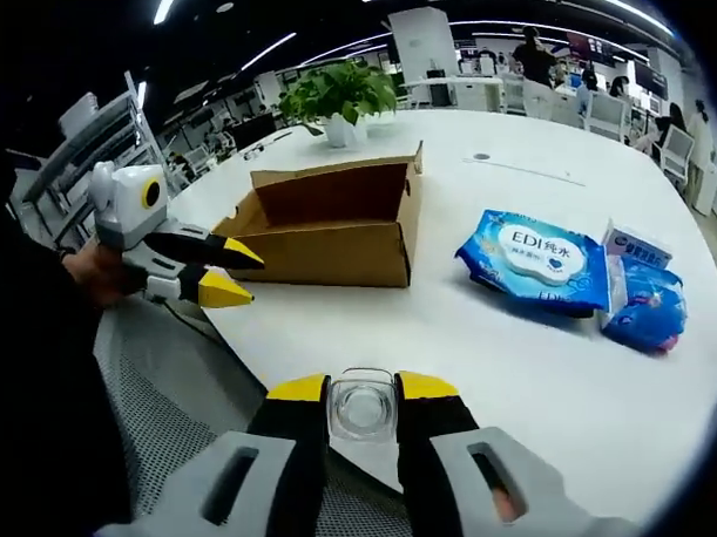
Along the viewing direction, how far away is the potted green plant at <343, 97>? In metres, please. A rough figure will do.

It's 0.59 metres away.

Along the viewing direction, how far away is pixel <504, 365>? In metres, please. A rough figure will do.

It's 0.19 metres away.

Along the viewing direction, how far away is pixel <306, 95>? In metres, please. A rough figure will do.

It's 0.61 metres away.

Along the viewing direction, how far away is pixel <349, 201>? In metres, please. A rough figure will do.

It's 0.39 metres away.

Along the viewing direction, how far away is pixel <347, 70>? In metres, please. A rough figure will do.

It's 0.54 metres away.

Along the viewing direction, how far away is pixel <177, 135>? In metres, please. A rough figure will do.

It's 4.26 metres away.

